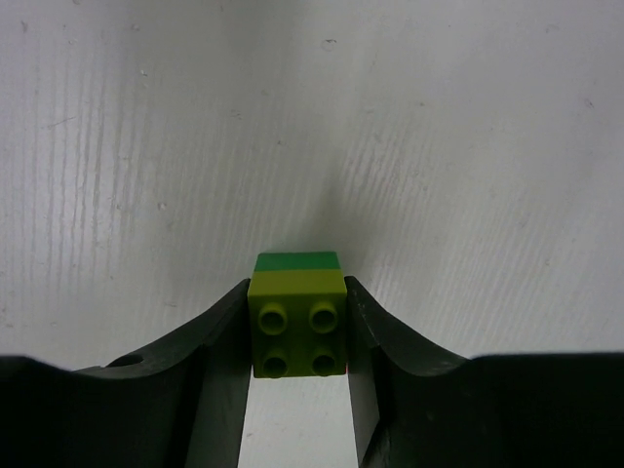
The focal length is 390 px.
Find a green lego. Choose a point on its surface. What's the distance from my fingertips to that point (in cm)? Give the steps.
Where the fingertips would meet: pixel (300, 286), depth ≈ 14.9 cm
Green lego: pixel (297, 290), depth ≈ 12.4 cm
Forward = object depth - fingertip depth = 12.4 - 14.9 = -2.5 cm
Right of the fingertips ≈ 0.0 cm
Down from the fingertips ≈ -0.2 cm
Total distance = √(forward² + right² + down²) = √((-2.5)² + 0.0² + (-0.2)²) = 2.5 cm
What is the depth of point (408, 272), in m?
0.164
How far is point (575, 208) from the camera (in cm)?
15.9
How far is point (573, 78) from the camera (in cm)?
14.4
